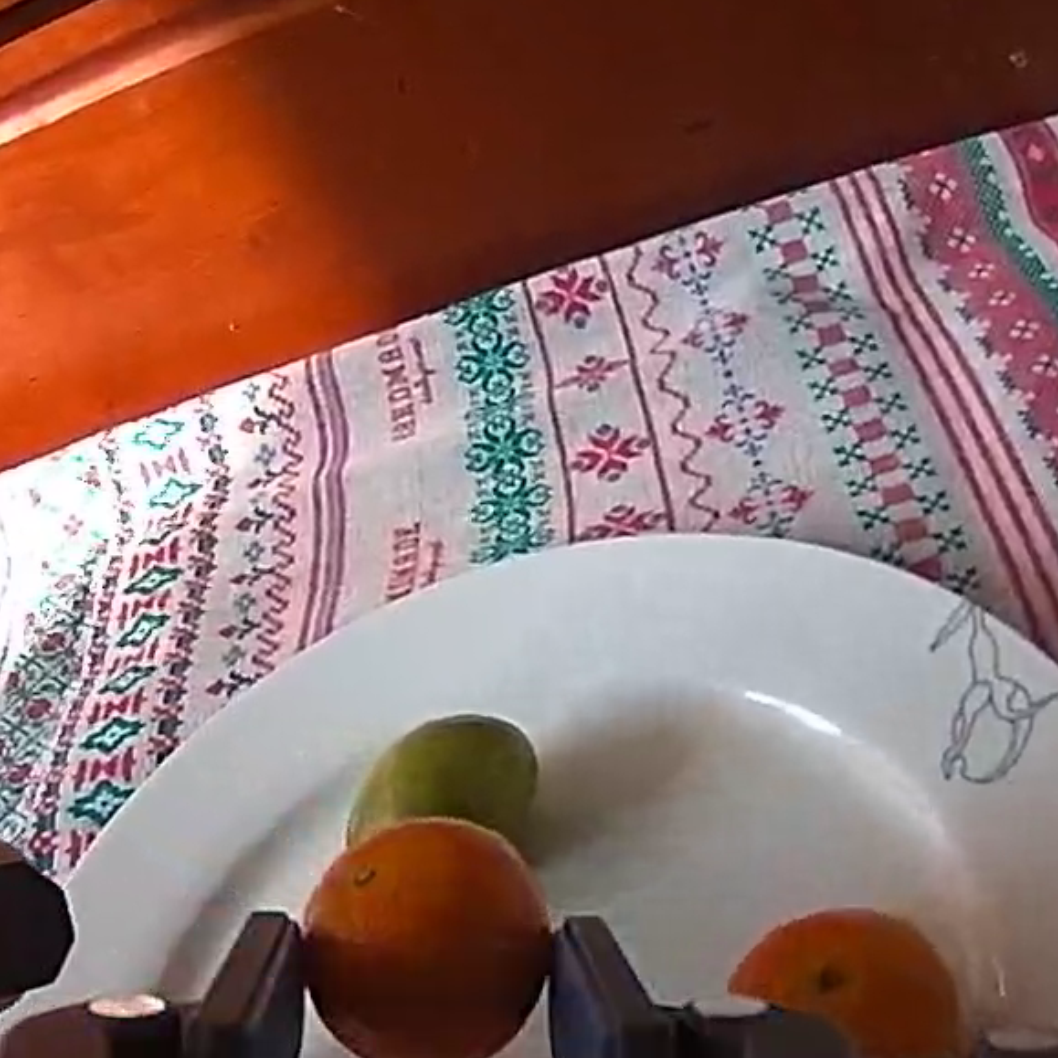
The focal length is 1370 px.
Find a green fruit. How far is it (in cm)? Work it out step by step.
Location: (470, 772)
Endpoints: (364, 781), (536, 776)
Apparent size = sqrt((536 - 364)^2 + (781 - 776)^2) = 172 px
True size: about 2.9 cm
Distance from the camera = focal length * true size / apparent size = 1370 * 2.9 / 172 = 23.1 cm
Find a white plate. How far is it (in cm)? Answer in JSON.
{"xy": [764, 730], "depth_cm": 23.1}
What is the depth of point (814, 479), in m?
0.276
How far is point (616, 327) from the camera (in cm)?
33.6
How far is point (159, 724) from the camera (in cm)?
29.5
